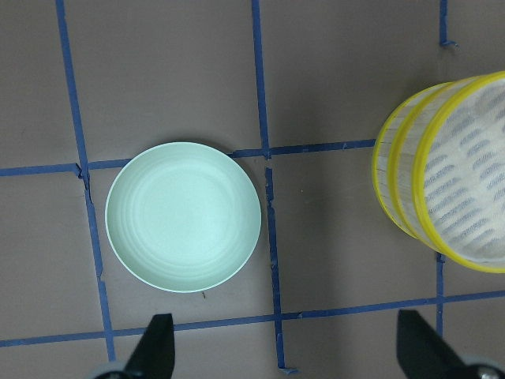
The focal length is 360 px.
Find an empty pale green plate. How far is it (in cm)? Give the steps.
Position in the image: (183, 215)
Edge pixels: (128, 162), (237, 272)
Span in pixels = √((237 − 128)² + (272 − 162)²) = 155 px
Real span ≈ 20.3 cm
Depth = focal length × real span / span in pixels = 360 × 20.3 / 155 = 47.1 cm
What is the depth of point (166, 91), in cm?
47.0
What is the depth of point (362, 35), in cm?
47.4
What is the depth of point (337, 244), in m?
0.517
